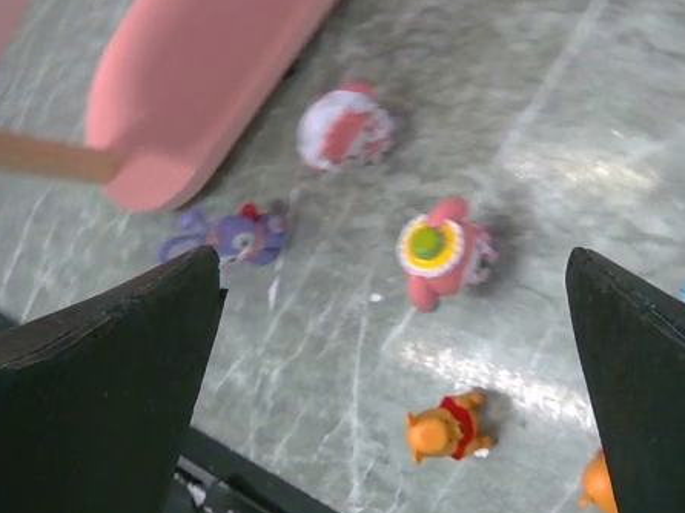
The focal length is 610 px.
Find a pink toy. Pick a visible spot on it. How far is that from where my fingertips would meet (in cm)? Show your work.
Where the fingertips would meet: pixel (392, 262), depth ≈ 14.9 cm
Pink toy: pixel (444, 252), depth ≈ 29.2 cm
Forward = object depth − fingertip depth = 29.2 − 14.9 = 14.3 cm
Right of the fingertips ≈ 2.0 cm
Down from the fingertips ≈ 1.3 cm
Straight-line distance = √(forward² + right² + down²) = √(14.3² + 2.0² + 1.3²) = 14.5 cm
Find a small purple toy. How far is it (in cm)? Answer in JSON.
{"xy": [246, 237], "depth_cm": 38.9}
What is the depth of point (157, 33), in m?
0.487
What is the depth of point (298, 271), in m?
0.411
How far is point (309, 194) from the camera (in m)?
0.415
